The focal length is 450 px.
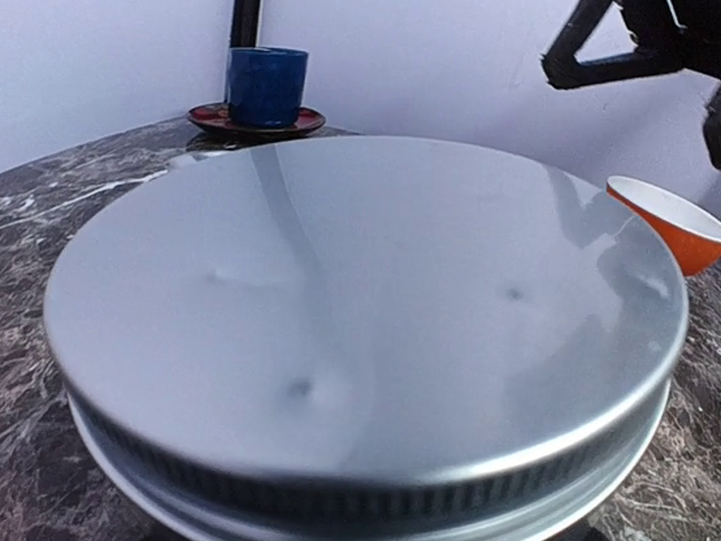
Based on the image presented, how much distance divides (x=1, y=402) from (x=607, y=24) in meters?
0.627

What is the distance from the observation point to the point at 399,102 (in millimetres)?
570

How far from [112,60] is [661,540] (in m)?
0.609

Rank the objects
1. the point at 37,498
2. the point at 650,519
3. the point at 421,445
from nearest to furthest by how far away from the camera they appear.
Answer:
the point at 421,445
the point at 37,498
the point at 650,519

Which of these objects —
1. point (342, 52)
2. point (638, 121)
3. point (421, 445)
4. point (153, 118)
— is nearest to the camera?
point (421, 445)

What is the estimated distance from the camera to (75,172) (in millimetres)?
326

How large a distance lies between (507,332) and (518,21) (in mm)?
550

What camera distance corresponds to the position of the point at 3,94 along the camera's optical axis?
31.3 centimetres

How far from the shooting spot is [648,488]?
13.6cm

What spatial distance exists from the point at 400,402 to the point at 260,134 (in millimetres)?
442

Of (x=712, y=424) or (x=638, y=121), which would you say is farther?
(x=638, y=121)

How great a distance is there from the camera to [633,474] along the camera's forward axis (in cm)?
14.3

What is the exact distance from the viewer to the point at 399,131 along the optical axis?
58.8 cm

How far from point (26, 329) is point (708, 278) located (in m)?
0.505

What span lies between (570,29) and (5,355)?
0.276 metres

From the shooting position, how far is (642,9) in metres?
0.149

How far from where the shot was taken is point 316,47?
1.926 ft

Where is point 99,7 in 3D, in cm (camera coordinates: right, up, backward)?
(-28.8, 29.2, -37.5)

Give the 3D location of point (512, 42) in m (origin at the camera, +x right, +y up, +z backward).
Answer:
(0.187, 0.282, -0.480)

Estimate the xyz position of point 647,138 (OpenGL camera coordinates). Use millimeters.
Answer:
(356, 166, -459)

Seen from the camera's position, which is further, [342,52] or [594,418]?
[342,52]

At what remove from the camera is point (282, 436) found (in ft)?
0.131
